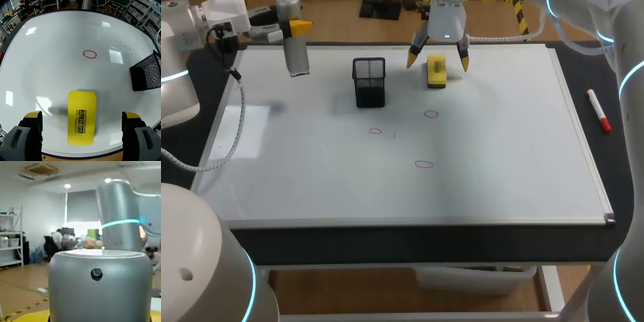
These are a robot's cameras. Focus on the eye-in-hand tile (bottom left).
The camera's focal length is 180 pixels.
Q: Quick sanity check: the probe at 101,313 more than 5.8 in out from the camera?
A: No.
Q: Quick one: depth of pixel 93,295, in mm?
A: Roughly 71 mm.
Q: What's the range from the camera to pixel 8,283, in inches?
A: Maybe 127.0 in.
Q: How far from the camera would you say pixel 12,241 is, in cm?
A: Roughly 474.4 cm.
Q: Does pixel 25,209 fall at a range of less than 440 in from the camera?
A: Yes.
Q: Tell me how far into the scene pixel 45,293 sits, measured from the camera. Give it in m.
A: Maybe 2.846 m.
